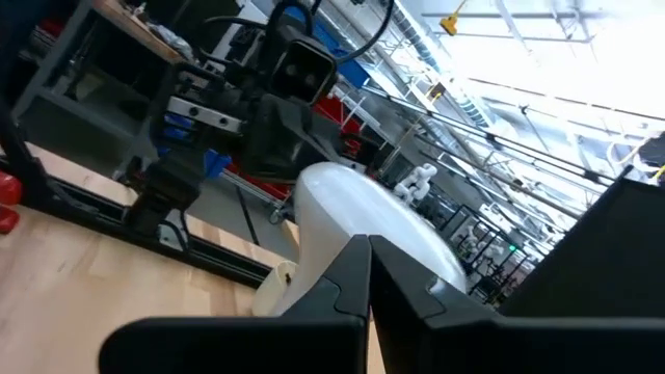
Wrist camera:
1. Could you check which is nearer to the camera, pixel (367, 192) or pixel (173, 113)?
It's pixel (367, 192).
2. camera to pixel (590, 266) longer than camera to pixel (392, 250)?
Yes.
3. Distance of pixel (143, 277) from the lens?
45.6 cm, roughly.
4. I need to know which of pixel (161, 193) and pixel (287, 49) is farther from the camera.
Pixel (161, 193) is deeper.
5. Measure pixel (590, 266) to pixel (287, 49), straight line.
roughly 122.2 cm
